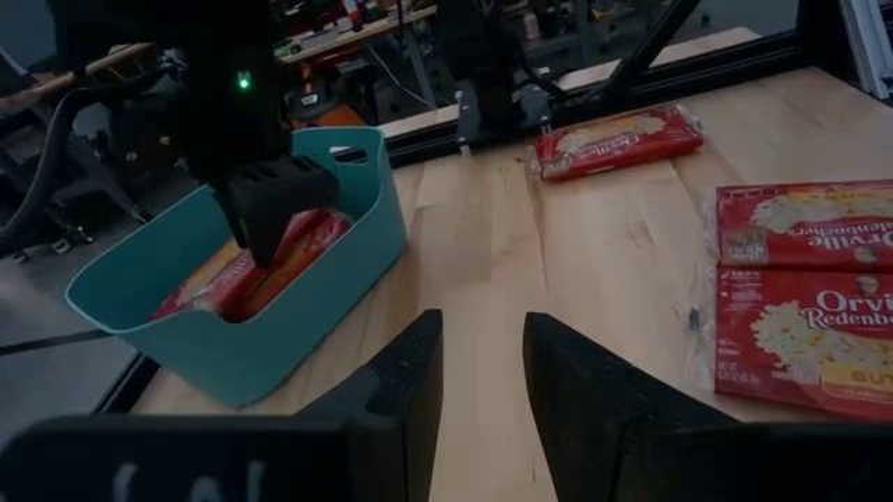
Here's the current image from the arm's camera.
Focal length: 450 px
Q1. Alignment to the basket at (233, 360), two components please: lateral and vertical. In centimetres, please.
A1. left: 17 cm / down: 13 cm

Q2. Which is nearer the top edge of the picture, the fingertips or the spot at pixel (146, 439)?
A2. the fingertips

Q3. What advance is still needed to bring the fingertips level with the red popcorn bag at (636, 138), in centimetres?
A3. 39 cm

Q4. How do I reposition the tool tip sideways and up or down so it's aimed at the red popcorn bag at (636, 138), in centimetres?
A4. right: 19 cm / up: 1 cm

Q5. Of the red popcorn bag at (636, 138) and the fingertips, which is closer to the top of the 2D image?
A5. the red popcorn bag at (636, 138)

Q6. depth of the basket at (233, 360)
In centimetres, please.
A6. 33 cm

